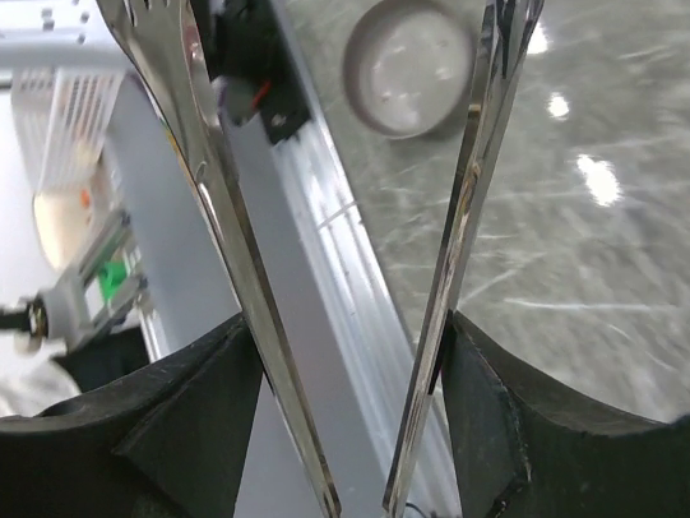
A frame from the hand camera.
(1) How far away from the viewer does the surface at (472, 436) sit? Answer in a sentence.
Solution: The surface at (472, 436) sits 0.10 meters from the camera.
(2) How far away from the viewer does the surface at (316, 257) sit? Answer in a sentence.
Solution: The surface at (316, 257) sits 0.54 meters from the camera.
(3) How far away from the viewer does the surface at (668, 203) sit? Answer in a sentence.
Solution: The surface at (668, 203) sits 0.29 meters from the camera.
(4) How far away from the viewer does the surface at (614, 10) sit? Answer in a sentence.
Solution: The surface at (614, 10) sits 0.30 meters from the camera.
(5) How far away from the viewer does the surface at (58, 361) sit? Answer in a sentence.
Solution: The surface at (58, 361) sits 1.08 meters from the camera.
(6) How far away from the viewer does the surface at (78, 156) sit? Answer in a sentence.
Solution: The surface at (78, 156) sits 1.01 meters from the camera.
